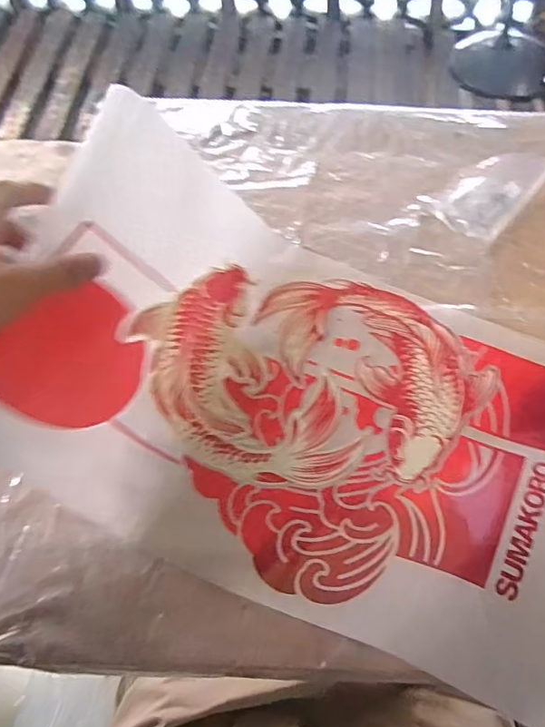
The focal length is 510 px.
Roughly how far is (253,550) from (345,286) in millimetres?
235

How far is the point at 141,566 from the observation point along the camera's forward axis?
13.52 inches

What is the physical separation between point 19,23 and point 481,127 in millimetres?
2447

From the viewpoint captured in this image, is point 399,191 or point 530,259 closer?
point 530,259

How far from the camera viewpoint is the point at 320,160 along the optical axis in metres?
0.549

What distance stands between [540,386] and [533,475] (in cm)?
8.1

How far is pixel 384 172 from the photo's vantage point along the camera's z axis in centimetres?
53.4

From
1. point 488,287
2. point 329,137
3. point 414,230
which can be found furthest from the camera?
point 329,137

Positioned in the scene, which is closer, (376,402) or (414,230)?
(376,402)

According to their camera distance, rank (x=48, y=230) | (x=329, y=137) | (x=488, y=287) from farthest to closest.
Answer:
(x=329, y=137) → (x=488, y=287) → (x=48, y=230)

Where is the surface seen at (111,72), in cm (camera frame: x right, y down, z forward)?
(-58.5, -108.7, 231.5)

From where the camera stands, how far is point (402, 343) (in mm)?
415

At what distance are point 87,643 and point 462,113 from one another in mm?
598

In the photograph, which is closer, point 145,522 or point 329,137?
point 145,522

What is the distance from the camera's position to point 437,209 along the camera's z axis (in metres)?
0.494

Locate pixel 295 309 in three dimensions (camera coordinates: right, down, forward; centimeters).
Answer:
(2.3, -4.1, 44.2)

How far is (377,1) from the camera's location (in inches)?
91.03

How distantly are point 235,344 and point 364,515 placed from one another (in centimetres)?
17.4

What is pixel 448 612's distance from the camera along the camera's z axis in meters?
0.278

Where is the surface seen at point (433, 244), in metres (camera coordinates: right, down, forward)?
(0.151, -0.105, 0.472)

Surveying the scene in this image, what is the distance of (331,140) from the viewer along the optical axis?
56.4 centimetres

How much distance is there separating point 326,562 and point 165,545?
0.111 meters

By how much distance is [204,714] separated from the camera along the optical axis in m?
0.474
